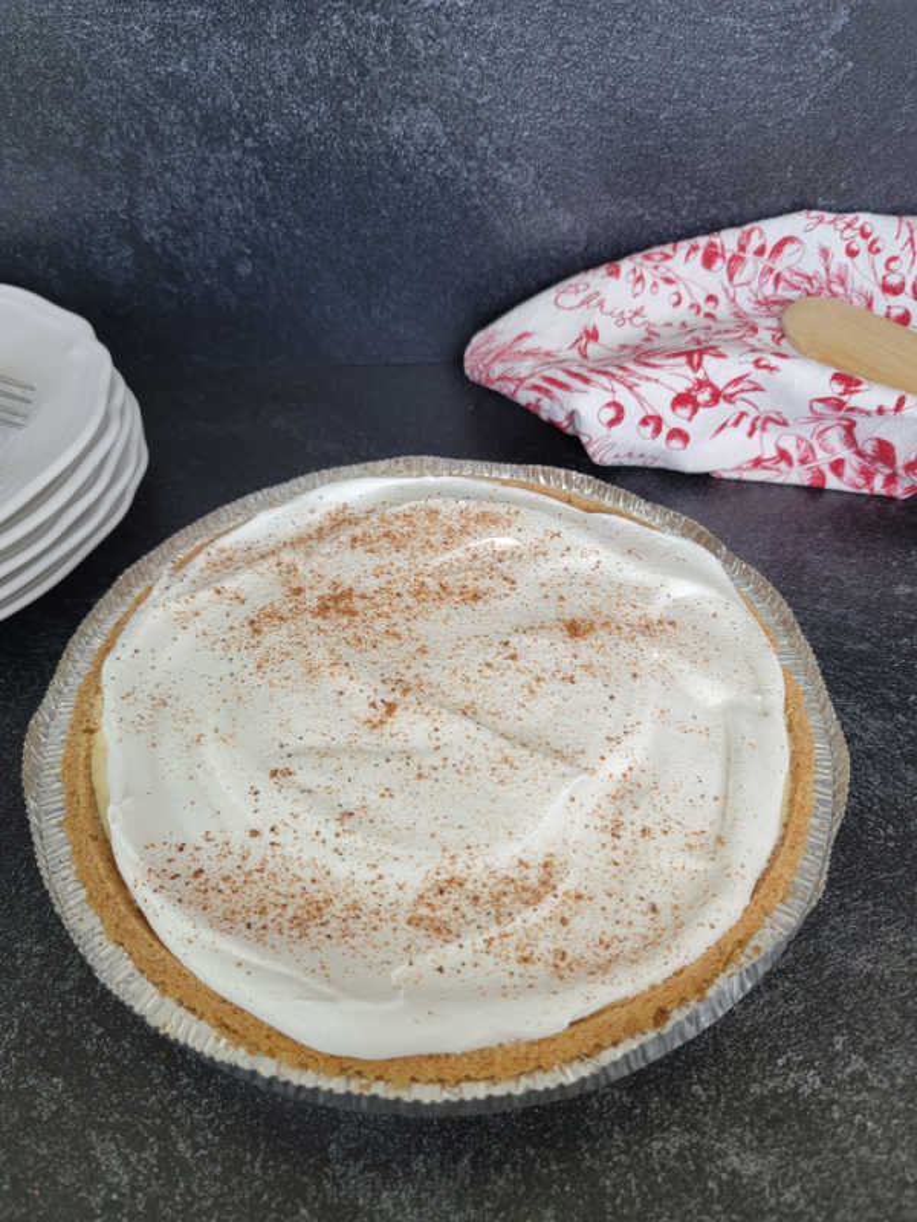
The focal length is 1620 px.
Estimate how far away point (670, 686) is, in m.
0.516
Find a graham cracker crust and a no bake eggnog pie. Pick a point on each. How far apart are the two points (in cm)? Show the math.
Graham cracker crust: pixel (447, 1062), depth ≈ 45.2 cm
No bake eggnog pie: pixel (437, 776), depth ≈ 49.5 cm
Gap across the image ≈ 7.5 cm
Depth gap = 49.5 - 45.2 = 4.3 cm
Straight-line distance = √(gap across the image² + depth gap²) = √(7.5² + 4.3²) = 8.6 cm
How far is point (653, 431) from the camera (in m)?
0.654
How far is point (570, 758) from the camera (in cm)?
49.7
